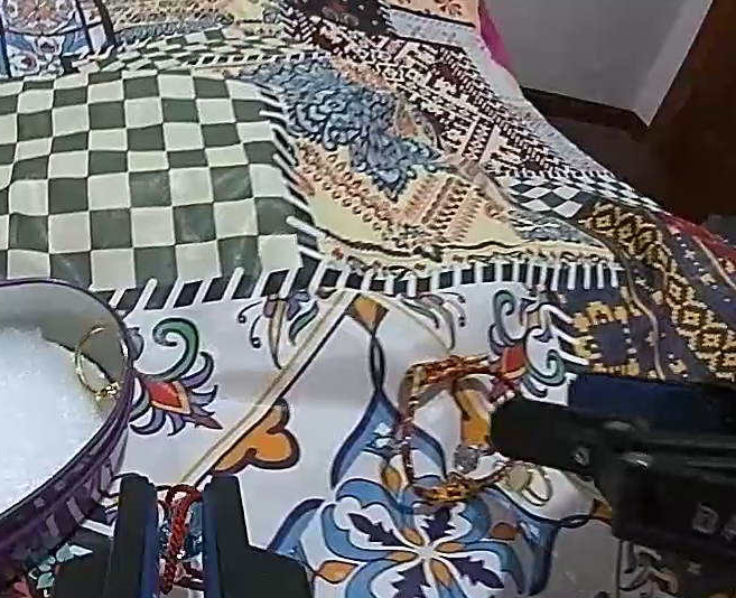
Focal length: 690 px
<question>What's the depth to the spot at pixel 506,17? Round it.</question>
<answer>Looks like 1.84 metres.</answer>
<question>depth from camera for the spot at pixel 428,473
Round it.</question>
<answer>Roughly 0.23 metres.</answer>
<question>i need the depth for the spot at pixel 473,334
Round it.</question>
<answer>0.26 metres, roughly.</answer>
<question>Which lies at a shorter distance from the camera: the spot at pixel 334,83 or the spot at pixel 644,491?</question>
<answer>The spot at pixel 644,491, I think.</answer>
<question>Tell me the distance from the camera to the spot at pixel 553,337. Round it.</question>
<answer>About 0.29 metres from the camera.</answer>
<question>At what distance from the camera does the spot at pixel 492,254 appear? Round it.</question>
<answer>That's 0.29 metres.</answer>
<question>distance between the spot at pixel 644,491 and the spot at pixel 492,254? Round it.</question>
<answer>About 0.16 metres, straight-line.</answer>
